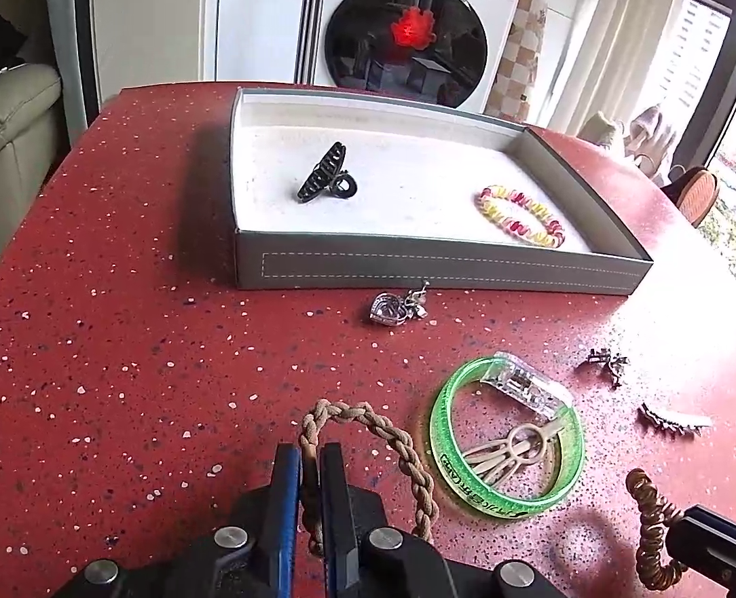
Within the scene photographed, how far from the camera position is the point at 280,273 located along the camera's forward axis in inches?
7.85

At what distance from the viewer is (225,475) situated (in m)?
0.14

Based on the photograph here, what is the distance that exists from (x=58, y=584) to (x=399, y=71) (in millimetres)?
1349

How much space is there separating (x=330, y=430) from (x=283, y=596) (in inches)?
3.91

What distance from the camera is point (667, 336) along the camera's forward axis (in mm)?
270

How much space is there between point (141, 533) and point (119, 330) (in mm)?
97

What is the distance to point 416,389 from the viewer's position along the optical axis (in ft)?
0.61

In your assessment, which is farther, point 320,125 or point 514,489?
point 320,125

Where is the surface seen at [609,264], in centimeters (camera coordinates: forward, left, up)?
(25.0, -16.4, 2.7)

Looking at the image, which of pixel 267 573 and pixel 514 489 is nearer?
pixel 267 573

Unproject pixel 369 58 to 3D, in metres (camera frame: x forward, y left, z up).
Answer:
(1.112, -0.025, 0.722)

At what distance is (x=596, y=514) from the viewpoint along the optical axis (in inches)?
6.20

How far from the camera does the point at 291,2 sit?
0.97 metres

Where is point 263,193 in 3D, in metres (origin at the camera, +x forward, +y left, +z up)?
(0.262, 0.066, 0.070)

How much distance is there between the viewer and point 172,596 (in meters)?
0.05

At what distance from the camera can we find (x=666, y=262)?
0.36 m

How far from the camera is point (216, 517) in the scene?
12.7cm

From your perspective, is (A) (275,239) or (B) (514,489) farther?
(A) (275,239)

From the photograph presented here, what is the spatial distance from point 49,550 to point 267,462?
9.5 centimetres

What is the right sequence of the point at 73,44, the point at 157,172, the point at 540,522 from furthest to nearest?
1. the point at 73,44
2. the point at 157,172
3. the point at 540,522

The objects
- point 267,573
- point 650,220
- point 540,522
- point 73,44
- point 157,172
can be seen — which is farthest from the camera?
point 73,44

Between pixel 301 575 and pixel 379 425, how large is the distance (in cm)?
6.0

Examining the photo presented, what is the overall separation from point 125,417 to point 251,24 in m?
1.22
